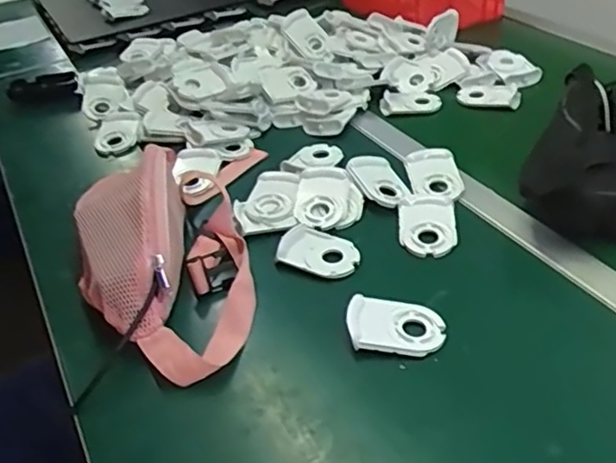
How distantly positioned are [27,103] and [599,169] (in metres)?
0.802

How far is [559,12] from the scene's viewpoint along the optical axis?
184.0 cm

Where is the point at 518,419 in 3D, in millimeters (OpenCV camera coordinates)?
(160, 143, 475)

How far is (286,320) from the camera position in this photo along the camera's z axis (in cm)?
56.9

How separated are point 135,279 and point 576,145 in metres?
0.441

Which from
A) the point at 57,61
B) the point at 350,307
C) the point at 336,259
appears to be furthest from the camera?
the point at 57,61

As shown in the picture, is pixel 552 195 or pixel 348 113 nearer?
pixel 552 195

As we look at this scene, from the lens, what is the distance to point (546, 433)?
1.521ft

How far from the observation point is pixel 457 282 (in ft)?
1.977

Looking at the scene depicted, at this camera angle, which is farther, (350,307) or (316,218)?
(316,218)

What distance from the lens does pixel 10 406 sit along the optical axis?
117.1cm

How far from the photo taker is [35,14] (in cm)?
127.7

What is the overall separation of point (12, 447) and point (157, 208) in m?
0.809

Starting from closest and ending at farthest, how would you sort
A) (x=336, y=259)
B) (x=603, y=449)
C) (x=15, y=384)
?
(x=603, y=449)
(x=336, y=259)
(x=15, y=384)

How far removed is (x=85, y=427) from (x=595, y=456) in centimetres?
37.8

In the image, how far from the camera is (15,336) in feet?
5.337

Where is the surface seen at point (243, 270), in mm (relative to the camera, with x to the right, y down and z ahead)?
(-62, 38, 596)

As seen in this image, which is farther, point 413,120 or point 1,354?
point 1,354

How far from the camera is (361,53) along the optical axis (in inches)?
39.39

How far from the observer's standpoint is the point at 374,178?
0.734 meters

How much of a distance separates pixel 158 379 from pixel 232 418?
75 mm

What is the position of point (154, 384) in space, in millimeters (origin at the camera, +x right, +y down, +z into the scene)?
(-127, 127, 514)

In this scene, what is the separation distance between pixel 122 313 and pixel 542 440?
355 mm
